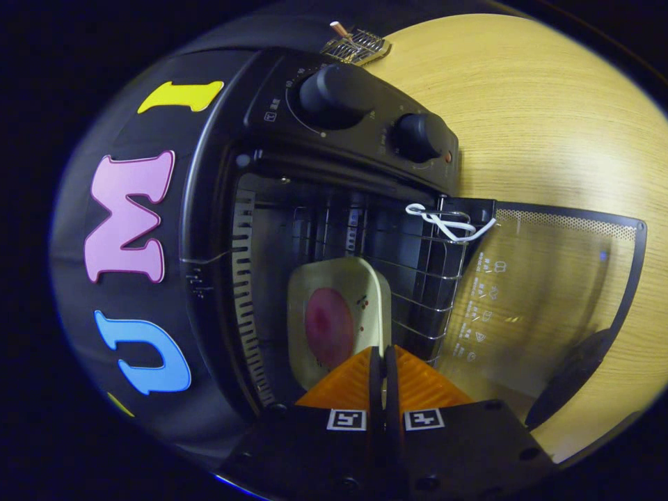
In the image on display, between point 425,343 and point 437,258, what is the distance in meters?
0.084

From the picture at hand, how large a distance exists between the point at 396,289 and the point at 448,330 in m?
0.071

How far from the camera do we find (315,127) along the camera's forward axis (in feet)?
0.282

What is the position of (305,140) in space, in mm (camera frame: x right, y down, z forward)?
(-14, -53, 86)

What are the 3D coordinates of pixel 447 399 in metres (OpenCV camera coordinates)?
(0.043, 0.073, 0.067)

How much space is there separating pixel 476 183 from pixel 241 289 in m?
0.221

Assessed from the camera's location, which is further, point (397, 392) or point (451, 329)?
point (451, 329)

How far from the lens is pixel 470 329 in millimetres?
168

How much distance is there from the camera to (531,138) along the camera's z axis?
111 millimetres

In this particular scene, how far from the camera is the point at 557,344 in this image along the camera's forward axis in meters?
0.095

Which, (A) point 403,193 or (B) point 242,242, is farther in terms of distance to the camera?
(B) point 242,242

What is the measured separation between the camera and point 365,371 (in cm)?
10.6

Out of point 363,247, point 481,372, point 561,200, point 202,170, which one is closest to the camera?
point 202,170

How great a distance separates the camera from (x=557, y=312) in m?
0.101

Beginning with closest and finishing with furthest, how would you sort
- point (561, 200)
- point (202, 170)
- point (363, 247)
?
point (202, 170) → point (561, 200) → point (363, 247)

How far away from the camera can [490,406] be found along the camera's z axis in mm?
48

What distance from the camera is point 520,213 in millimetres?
131

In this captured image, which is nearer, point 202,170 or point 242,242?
point 202,170

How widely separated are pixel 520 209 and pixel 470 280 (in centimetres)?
8.4

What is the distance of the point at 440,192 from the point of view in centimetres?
15.0

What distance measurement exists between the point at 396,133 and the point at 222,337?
0.147 m

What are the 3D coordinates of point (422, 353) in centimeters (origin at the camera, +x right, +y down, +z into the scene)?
(7.3, 10.3, 16.9)

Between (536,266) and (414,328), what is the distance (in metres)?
0.119
